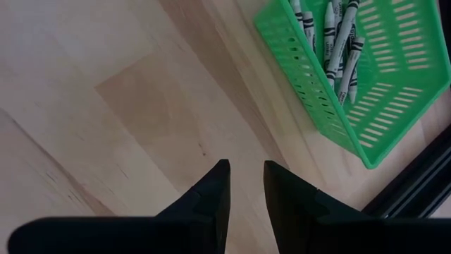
If you cut the photo in half but wanted to keep the white crayon at (359, 41), which half would you throw away, right or left?

left

If the arm jogs its gripper a bit to the left in the camera image, does that move it toward or away from the white crayon at (359, 41)?

away from

